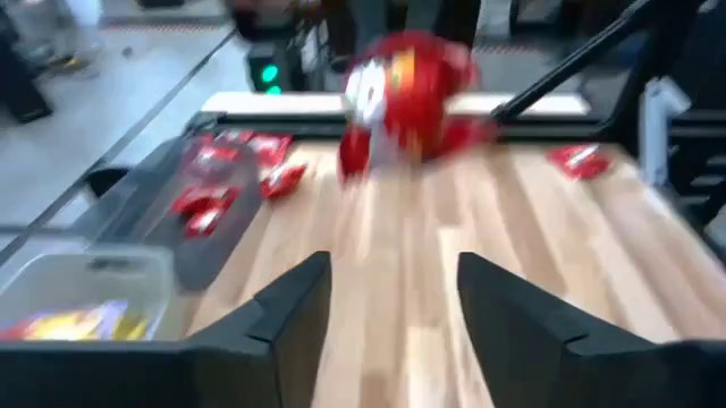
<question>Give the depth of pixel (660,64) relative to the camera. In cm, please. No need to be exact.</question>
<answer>52 centimeters from the camera.</answer>
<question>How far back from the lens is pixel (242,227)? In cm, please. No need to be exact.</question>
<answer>Looks like 47 centimeters.</answer>
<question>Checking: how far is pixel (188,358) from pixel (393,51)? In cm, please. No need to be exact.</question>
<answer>13 centimeters or so.</answer>
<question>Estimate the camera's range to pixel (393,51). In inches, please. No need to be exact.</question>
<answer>5 inches or so.</answer>
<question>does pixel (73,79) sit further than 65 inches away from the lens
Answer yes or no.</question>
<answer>Yes</answer>
